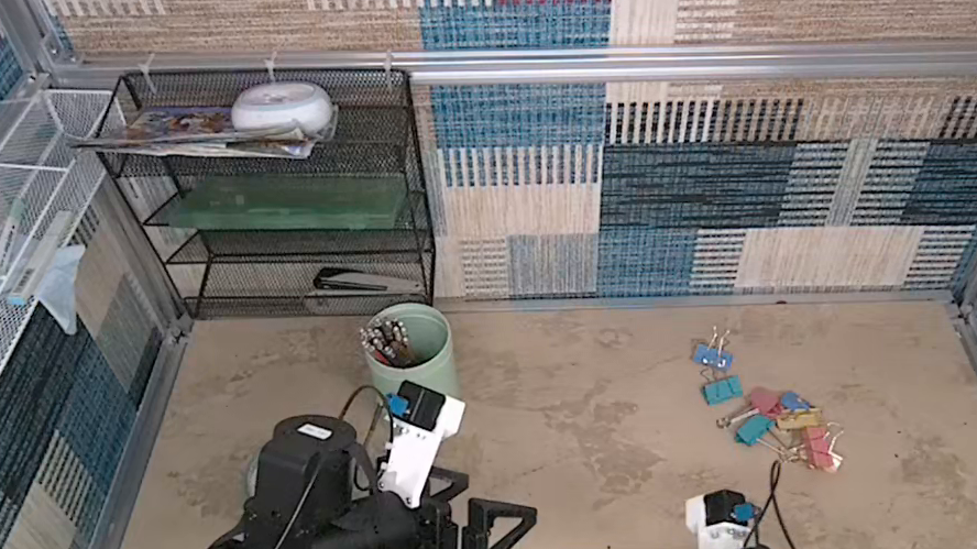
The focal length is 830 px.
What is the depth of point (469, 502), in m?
0.64
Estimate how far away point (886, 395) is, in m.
1.12
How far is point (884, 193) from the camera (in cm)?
113.7
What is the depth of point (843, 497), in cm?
101.9
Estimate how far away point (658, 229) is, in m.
1.18
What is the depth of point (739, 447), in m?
1.06
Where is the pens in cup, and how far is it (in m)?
(386, 339), 0.954 m
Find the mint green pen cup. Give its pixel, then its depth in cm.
(430, 363), 96.3 cm
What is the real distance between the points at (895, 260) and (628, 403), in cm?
46.8
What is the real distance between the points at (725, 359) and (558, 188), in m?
0.33
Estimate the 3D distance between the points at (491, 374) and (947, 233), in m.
0.68
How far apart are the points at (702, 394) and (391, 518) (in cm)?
58.6
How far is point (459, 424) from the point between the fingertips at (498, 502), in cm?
10.3
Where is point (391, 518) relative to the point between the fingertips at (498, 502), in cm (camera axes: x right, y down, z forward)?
-7.7, -0.1, -9.4
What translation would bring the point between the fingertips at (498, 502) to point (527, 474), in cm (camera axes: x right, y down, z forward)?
1.9, 1.0, 31.6
